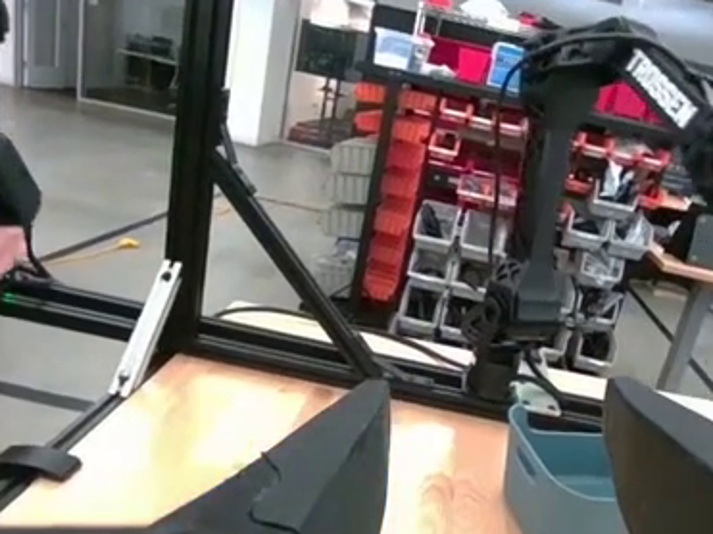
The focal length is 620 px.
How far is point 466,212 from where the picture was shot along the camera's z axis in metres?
2.304

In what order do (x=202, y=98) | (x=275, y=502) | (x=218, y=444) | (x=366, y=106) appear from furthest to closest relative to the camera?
(x=366, y=106) > (x=202, y=98) > (x=218, y=444) > (x=275, y=502)

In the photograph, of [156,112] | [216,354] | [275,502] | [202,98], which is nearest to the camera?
[275,502]

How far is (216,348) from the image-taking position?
729 millimetres

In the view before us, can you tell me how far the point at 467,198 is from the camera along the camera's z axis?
227.7cm

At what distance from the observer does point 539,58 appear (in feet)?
1.960

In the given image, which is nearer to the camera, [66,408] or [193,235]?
[193,235]

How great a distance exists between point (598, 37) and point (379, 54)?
2.237 meters

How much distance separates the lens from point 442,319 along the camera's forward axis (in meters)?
2.367

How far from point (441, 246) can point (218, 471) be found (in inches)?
71.89

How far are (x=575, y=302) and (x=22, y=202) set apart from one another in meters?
2.090

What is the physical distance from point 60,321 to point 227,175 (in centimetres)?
27.3

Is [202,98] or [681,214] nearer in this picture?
[202,98]

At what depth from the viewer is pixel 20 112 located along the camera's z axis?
578.2cm

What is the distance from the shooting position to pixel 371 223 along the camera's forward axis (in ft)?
8.904

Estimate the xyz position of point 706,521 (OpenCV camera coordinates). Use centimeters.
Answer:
(4.1, 3.0, 6.7)

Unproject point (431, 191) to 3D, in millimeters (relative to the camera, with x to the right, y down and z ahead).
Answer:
(310, -305, 2508)

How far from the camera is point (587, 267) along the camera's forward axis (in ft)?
7.033

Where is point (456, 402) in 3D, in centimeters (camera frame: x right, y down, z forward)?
(11.4, 15.4, 68.8)

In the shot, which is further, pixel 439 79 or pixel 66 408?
pixel 439 79

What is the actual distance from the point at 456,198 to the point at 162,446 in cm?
200.1

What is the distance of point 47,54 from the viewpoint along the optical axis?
5.616m

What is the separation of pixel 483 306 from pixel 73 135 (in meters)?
5.566
